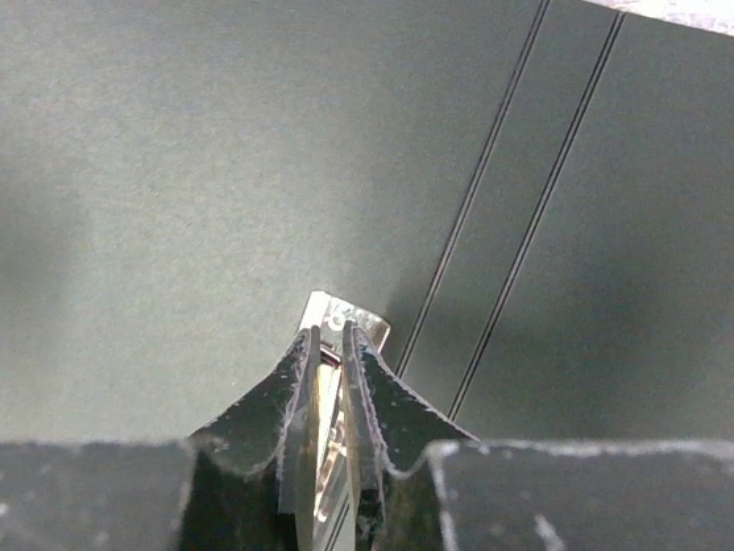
Q1. Could you check if pixel column 514, row 54 is closer to the camera than 20 cm? Reply YES or NO.
A1. YES

Q2. Could you check if pixel column 265, row 67 is closer to the camera than 9 cm? Reply YES or NO.
A2. NO

Q3. Could you check if pixel column 65, row 131 is closer to the camera than 46 cm? Reply YES or NO.
A3. YES

Q4. Could you check if pixel column 280, row 108 is closer to the camera than 30 cm? Reply YES or NO.
A4. YES

Q5. Could you check if pixel column 668, row 322 is closer to the camera than 38 cm? Reply YES or NO.
A5. YES

Q6. Could you check if pixel column 664, row 324 is closer to the camera than 8 cm? Reply YES or NO.
A6. NO

Q7. What distance separates pixel column 25, row 377 from the camera? (Unit: centimeters) Tell me briefly.
A7. About 21.8 cm.

